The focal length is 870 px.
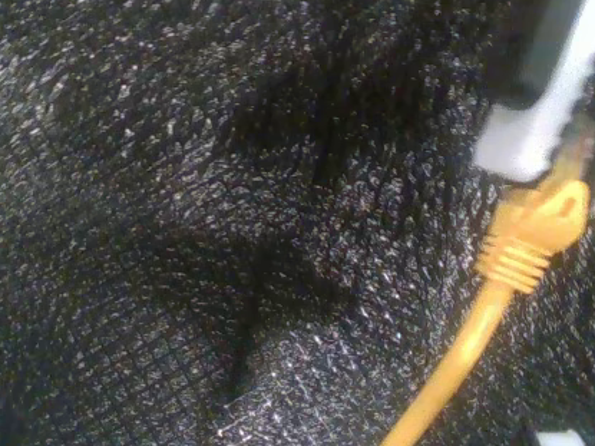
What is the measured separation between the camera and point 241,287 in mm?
421

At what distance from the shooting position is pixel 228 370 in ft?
1.368

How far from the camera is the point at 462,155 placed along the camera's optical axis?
17.19 inches

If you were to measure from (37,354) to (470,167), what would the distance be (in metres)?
0.228

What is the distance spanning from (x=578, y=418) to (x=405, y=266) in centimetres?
11.3

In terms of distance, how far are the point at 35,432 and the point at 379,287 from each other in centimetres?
17.6

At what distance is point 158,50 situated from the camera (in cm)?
42.4

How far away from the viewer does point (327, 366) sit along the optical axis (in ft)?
1.388

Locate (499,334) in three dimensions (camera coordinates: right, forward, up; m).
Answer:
(0.099, 0.434, -0.055)

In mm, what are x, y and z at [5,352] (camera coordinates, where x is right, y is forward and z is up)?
(-136, 405, -60)

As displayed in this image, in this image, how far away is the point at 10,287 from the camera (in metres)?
0.409

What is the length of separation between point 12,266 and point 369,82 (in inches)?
7.64

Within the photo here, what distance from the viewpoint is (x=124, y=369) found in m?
0.411

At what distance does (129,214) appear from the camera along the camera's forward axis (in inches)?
16.44

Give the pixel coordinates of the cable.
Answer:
(430, 397)
